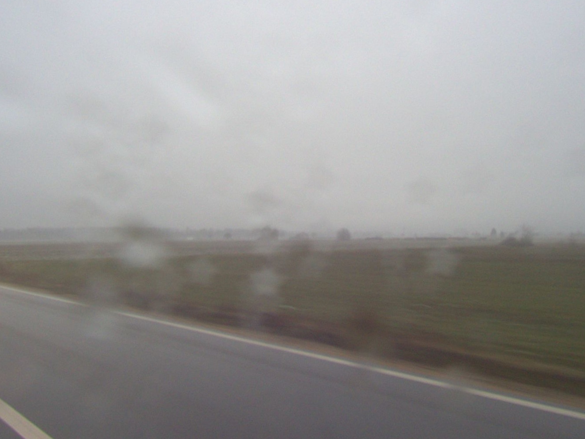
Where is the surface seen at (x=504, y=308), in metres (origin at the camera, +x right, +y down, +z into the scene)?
(7.38, 3.00, 15.19)

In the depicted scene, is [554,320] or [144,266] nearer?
[554,320]

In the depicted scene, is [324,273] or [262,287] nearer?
[262,287]

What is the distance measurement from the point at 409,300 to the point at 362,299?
1.81 metres

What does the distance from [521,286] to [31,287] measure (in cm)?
2148

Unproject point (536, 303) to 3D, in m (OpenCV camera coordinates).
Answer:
(8.77, 2.95, 15.70)

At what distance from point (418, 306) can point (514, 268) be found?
22952mm

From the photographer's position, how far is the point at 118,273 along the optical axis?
33.3m

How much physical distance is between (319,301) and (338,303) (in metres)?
0.92

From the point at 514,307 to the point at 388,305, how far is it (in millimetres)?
4275

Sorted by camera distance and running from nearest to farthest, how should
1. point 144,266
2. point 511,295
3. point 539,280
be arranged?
point 511,295, point 539,280, point 144,266

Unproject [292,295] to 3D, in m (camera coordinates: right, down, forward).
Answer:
(0.02, 3.23, 19.14)

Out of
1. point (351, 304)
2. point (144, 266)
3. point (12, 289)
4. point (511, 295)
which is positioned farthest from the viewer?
point (144, 266)

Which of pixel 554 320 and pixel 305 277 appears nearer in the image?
pixel 554 320

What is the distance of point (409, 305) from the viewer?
1623cm

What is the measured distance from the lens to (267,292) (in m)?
20.3

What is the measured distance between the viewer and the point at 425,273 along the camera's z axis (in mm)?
30863

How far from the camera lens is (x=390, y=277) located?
27714 millimetres

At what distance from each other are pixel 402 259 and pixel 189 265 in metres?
23.9

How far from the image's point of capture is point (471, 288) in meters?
20.5

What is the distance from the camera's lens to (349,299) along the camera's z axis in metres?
17.6

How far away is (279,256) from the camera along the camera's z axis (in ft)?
178

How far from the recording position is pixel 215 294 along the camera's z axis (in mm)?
19425
